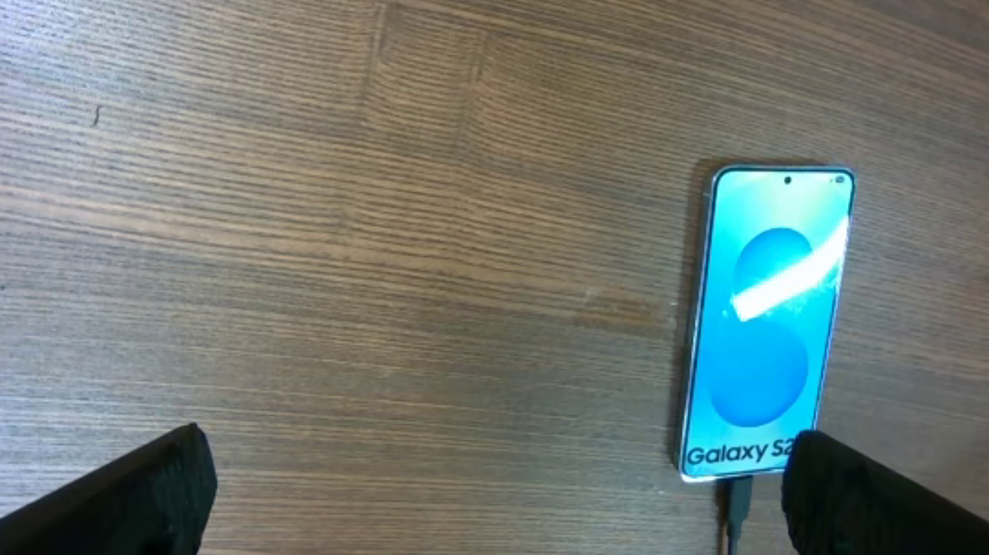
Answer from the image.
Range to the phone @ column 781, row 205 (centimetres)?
25.1 centimetres

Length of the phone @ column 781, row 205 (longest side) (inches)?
5.7 inches

